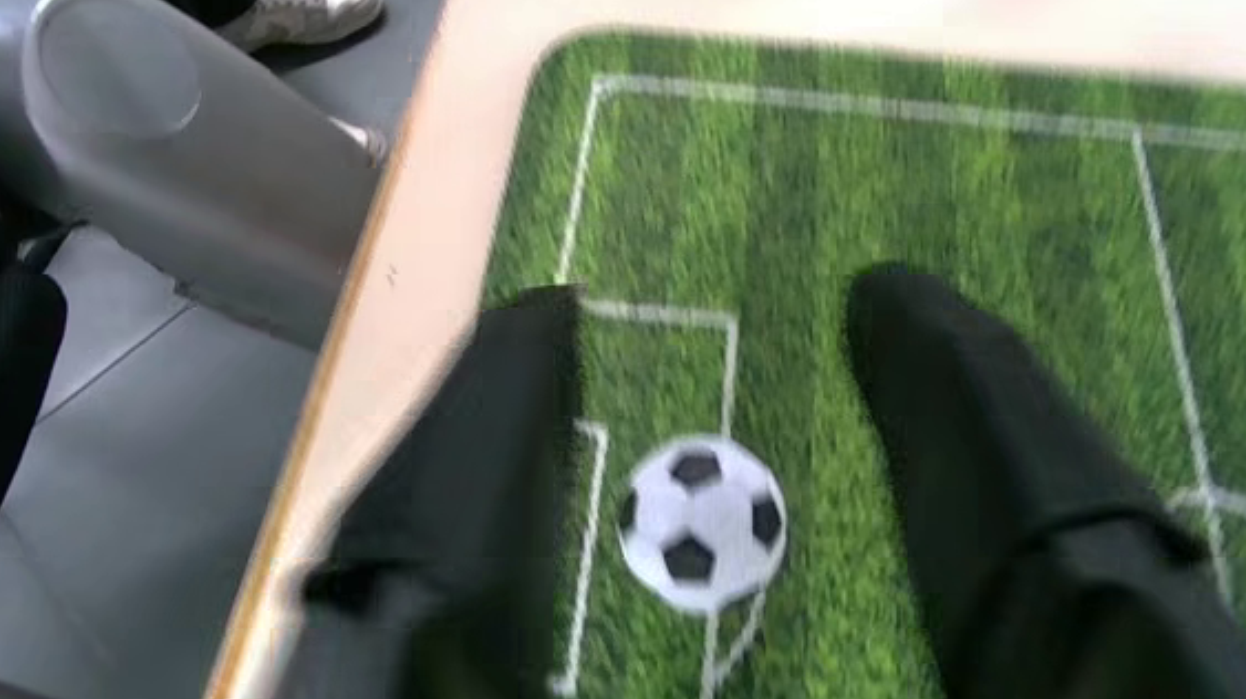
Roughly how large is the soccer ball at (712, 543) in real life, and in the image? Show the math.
Actual size ≈ 2.4 cm
Endpoints: (664, 447), (739, 597)
Size in the image = √((739 − 664)² + (597 − 447)²) = 168 px
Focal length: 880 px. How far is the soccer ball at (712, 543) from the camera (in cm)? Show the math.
Distance = focal length × actual size / size in the image = 880 × 2.4 / 168 = 12.6 cm
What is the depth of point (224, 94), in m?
0.363
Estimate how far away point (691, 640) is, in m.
0.122
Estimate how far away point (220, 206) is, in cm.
36.6
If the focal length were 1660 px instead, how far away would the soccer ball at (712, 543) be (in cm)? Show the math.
Distance = focal length × actual size / size in the image = 1660 × 2.4 / 168 = 23.7 cm
